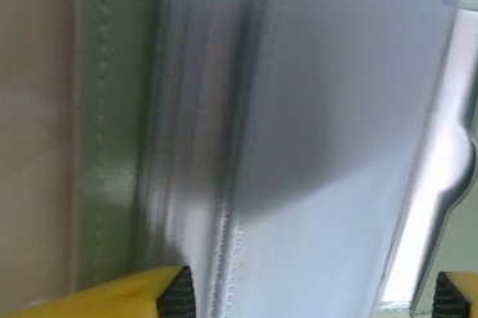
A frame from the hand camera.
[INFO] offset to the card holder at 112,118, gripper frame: left: 1.4 inches, up: 1.3 inches and forward: 0.3 inches
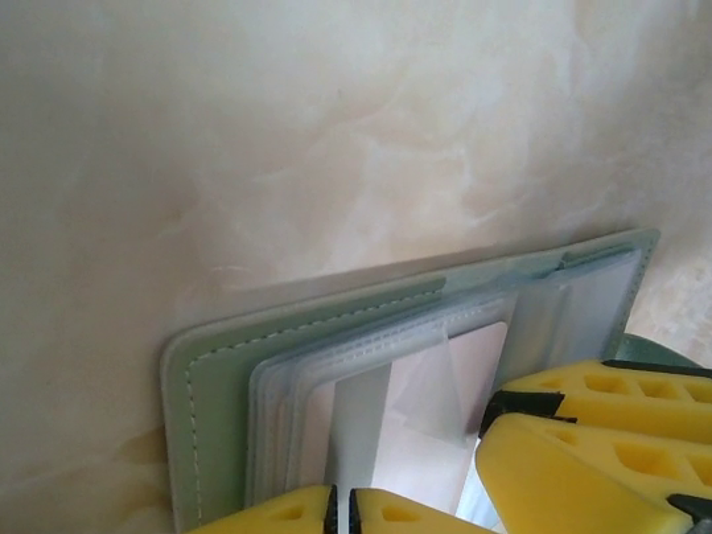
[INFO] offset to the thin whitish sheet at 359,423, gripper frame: right: 0.1 inches, up: 0.5 inches and forward: 0.4 inches
